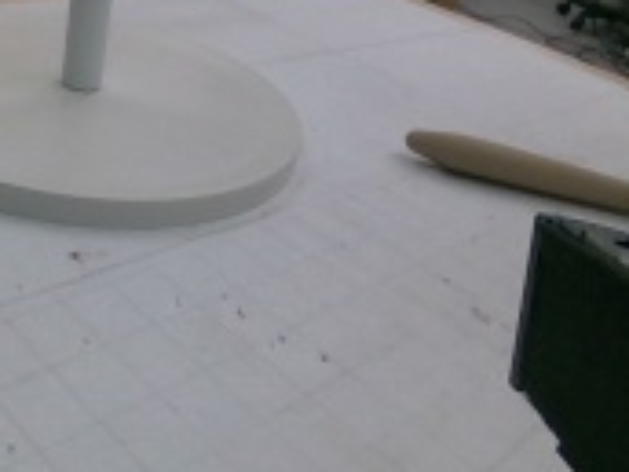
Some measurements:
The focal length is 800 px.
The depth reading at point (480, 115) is 502mm.
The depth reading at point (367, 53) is 555mm.
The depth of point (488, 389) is 269mm.
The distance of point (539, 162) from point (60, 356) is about 267mm.
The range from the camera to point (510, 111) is 519mm.
